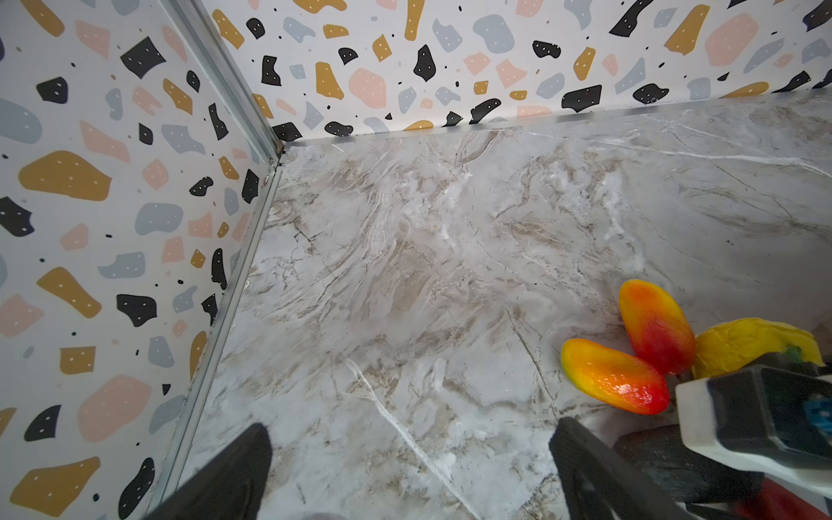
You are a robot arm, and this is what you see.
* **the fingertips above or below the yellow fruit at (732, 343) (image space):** Below
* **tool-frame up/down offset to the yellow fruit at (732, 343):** Down by 2.4 inches
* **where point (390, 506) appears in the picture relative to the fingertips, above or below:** Below
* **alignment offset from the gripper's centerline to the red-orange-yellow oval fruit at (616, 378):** Right by 6.7 inches / down by 3.5 inches
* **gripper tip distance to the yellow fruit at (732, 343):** 11.4 inches
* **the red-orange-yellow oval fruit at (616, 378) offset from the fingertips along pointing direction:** 4.4 inches
